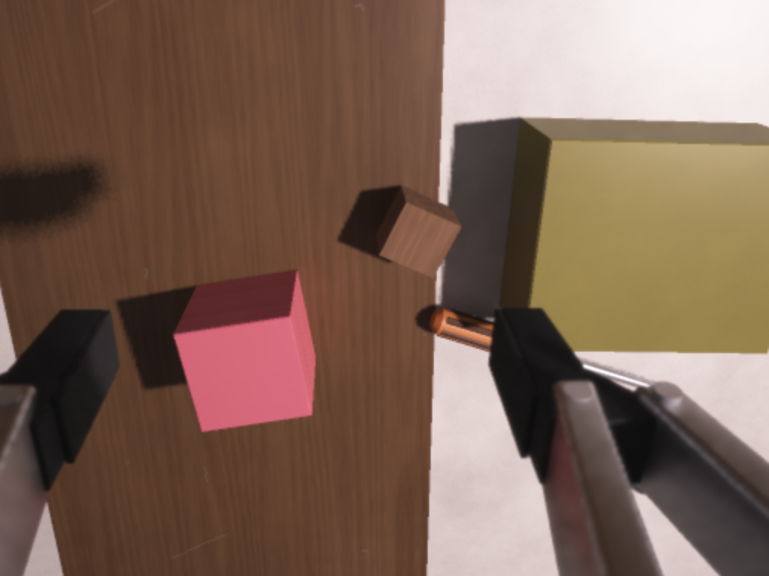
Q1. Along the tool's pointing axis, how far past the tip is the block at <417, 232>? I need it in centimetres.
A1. 15.8

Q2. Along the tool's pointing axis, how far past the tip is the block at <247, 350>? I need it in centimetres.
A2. 13.0

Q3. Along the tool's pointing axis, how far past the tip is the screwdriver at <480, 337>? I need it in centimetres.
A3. 16.5

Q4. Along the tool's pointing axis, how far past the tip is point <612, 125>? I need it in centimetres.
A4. 17.4

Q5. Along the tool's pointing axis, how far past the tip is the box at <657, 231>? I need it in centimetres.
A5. 13.7

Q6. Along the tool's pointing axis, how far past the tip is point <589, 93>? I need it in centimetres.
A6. 19.1

